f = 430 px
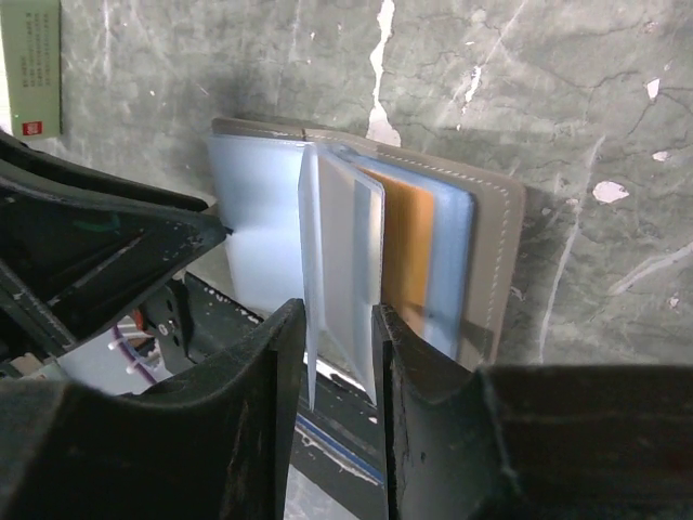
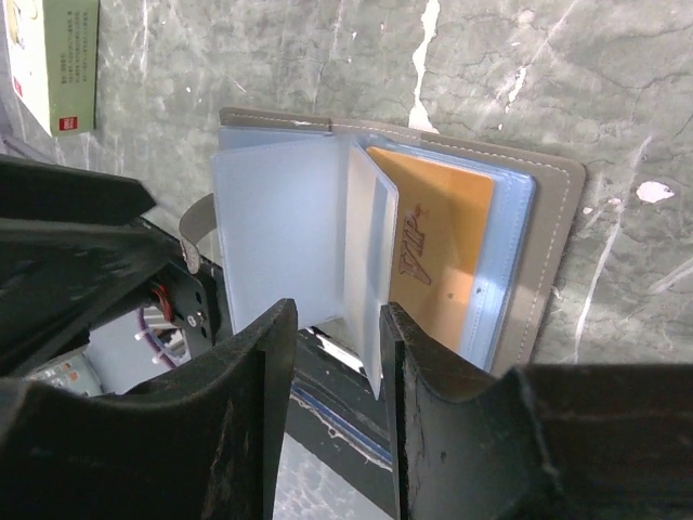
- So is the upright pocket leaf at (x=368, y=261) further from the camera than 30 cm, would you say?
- No
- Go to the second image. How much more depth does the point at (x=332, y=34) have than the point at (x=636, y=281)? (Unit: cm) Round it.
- Just about 3 cm.
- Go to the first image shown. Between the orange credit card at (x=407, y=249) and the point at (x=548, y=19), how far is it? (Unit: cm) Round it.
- It comes to 8 cm.
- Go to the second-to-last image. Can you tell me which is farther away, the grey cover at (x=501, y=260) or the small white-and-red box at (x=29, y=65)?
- I'd go with the small white-and-red box.
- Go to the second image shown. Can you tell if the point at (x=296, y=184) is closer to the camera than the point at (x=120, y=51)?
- Yes
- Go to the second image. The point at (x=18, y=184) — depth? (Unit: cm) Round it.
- 15 cm.
